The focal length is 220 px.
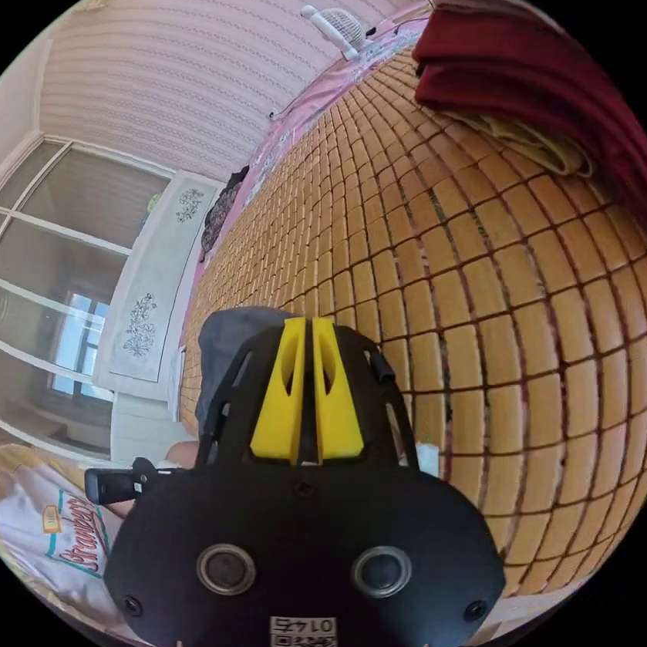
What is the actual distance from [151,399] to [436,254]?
6.652 ft

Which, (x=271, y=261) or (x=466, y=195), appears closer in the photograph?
(x=466, y=195)

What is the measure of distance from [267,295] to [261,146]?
180.7cm

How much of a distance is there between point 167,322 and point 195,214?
4.053 feet

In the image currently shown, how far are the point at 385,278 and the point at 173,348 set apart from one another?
1900 millimetres

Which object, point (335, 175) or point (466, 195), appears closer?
point (466, 195)

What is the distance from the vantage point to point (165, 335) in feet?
5.029

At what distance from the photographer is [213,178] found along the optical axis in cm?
213.4

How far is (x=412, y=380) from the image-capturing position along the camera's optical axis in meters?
0.186

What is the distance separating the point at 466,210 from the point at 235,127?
8.541 feet

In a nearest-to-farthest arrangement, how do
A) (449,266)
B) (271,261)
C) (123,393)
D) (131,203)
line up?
(449,266) → (271,261) → (123,393) → (131,203)

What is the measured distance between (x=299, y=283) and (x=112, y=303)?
6.475 feet

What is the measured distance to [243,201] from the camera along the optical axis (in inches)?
43.81

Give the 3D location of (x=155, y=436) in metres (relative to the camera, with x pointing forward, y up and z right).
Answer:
(1.406, -1.026, -1.475)

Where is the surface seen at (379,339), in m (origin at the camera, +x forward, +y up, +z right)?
(0.225, -0.017, 0.059)

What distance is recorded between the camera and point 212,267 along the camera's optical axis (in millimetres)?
1230

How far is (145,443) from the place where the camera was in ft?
4.355

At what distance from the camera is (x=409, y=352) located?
7.74 inches

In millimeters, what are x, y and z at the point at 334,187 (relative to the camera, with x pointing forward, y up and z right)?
(370, 261, 25)

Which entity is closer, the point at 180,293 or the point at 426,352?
the point at 426,352

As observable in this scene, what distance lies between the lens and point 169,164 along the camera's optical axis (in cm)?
177.8

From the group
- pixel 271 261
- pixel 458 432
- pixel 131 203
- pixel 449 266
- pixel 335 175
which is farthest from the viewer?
pixel 131 203

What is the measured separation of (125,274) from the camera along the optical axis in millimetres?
1386
